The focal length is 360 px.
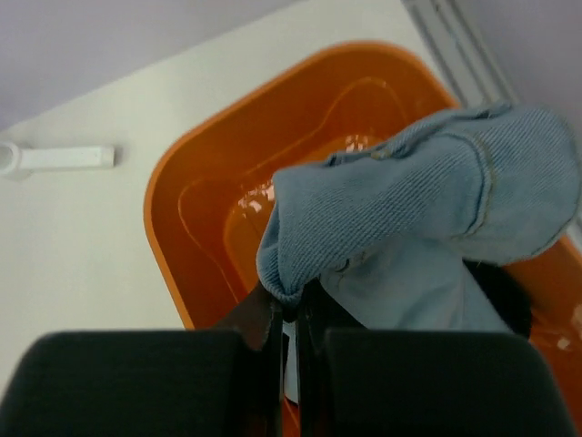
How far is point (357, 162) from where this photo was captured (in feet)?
0.45

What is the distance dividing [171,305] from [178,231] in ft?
0.54

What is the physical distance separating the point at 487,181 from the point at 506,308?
23.4cm

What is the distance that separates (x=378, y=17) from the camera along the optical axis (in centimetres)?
51.1

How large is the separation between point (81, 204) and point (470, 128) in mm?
541

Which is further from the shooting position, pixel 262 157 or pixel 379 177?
pixel 262 157

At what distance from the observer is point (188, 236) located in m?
0.36

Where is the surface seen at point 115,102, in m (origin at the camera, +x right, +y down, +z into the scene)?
(-0.281, -0.187, 0.551)

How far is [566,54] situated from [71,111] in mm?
674

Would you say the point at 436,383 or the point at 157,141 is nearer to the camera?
the point at 436,383

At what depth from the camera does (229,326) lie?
0.272ft

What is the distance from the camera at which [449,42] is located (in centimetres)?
49.1

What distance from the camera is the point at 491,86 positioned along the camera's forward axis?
0.47 m

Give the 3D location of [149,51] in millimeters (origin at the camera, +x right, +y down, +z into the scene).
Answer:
(-219, -258, 532)

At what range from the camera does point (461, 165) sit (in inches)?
5.11

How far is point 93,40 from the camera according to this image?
0.49 meters

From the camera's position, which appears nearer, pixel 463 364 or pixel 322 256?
pixel 463 364
